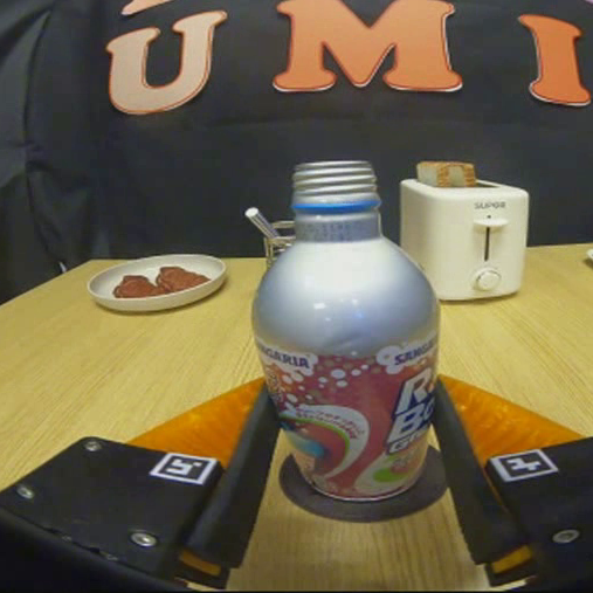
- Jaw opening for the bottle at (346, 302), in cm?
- The bottle at (346, 302): about 5.5 cm.
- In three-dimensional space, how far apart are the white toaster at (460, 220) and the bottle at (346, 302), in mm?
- approx 320 mm
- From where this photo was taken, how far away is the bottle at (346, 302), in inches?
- It's about 4.0 in away.
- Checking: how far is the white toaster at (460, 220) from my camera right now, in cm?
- I'd say 39.2 cm.
